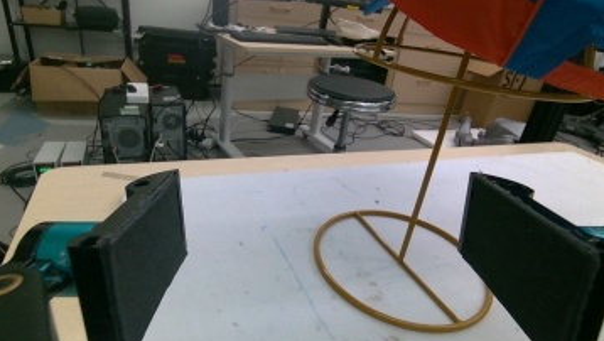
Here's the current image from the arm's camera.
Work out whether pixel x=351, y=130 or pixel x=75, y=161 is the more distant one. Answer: Pixel x=351, y=130.
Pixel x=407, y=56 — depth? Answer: About 2.90 metres.
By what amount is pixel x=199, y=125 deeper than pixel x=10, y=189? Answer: About 0.83 metres.
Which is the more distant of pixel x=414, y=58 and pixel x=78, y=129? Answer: Pixel x=414, y=58.
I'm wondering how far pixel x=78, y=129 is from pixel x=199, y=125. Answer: About 0.71 metres.
